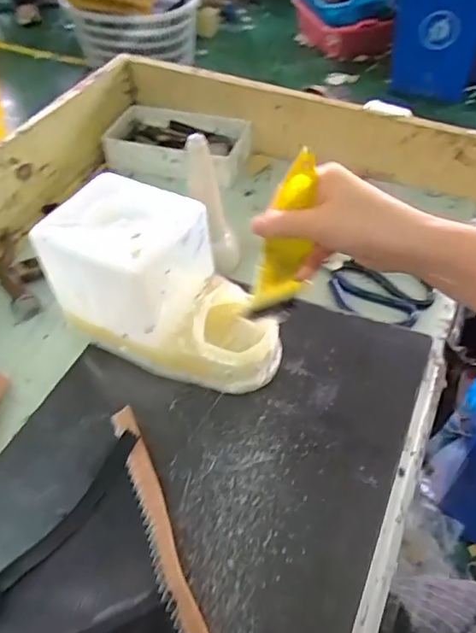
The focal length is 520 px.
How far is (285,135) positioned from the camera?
0.728m

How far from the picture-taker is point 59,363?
0.530 meters

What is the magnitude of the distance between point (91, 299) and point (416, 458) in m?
0.310

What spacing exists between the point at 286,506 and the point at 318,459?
0.153 ft

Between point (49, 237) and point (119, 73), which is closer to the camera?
point (49, 237)

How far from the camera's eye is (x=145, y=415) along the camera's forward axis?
44.2cm

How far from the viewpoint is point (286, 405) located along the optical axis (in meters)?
0.443

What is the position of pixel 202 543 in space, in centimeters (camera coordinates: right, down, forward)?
(-2.6, 16.3, 36.4)

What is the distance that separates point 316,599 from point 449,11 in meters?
2.575

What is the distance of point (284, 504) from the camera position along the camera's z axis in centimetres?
38.4

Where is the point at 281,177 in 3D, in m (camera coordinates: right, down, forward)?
(0.060, -0.191, 0.729)

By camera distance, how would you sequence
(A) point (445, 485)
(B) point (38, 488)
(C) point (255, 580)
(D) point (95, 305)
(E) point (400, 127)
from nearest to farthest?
(C) point (255, 580) < (B) point (38, 488) < (D) point (95, 305) < (E) point (400, 127) < (A) point (445, 485)

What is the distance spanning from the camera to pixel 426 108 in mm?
2639

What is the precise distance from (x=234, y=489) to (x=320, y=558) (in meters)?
0.079

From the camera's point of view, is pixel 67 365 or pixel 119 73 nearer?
pixel 67 365

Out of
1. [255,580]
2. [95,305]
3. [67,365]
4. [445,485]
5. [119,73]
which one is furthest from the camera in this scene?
[445,485]

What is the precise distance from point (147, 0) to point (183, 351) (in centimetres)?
244.6

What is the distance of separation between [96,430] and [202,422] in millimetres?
88

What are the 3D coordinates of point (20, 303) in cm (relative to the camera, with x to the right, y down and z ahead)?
(-23.1, -1.3, 55.3)

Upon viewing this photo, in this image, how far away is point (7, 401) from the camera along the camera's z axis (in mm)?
492

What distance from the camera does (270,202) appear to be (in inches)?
27.75

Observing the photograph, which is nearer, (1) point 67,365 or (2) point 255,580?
(2) point 255,580

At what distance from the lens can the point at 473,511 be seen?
42.94 inches
